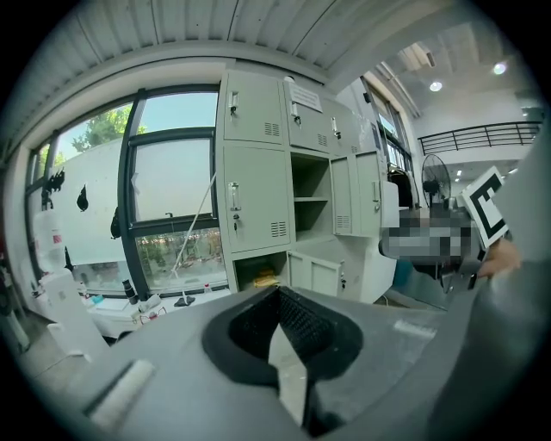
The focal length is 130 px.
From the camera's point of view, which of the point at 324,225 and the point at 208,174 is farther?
the point at 208,174

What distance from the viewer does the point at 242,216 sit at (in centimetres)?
48.7

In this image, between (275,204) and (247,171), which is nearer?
(247,171)

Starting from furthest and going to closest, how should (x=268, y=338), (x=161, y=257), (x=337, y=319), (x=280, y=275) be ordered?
(x=161, y=257)
(x=280, y=275)
(x=268, y=338)
(x=337, y=319)

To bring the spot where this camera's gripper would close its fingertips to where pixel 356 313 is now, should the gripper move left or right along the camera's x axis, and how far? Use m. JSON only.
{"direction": "right", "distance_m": 0.036}

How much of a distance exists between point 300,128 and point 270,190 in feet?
1.177

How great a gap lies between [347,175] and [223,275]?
130.8cm

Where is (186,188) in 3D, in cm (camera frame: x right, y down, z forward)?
(-78.8, -30.0, 98.9)

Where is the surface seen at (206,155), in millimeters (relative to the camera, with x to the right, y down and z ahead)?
(-642, -614, 1030)

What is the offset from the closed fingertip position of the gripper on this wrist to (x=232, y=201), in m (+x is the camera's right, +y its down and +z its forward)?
(-0.170, -0.130, 0.359)

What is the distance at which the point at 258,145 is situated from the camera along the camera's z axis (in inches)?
19.27

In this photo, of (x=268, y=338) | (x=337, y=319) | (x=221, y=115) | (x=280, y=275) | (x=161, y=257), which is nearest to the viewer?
(x=337, y=319)

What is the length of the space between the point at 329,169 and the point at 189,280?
4.863 feet

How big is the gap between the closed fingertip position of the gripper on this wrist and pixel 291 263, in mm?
491

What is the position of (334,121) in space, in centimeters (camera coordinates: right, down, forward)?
(35.6, -61.5, 63.8)

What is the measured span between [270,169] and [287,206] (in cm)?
17.4

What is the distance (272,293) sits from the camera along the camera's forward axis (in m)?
0.095

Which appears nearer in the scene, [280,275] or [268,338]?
[268,338]

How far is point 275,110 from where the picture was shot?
501 mm

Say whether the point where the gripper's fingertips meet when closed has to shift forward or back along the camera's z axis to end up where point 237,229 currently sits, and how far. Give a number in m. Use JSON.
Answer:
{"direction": "forward", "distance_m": 0.373}

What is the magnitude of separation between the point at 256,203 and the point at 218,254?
887 mm

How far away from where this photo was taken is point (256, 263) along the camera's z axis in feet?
3.015

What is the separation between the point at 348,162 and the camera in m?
0.569

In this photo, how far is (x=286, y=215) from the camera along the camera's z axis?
559 millimetres

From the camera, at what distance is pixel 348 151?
2.266 feet

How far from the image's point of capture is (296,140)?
1.781 feet

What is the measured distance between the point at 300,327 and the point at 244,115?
668 mm
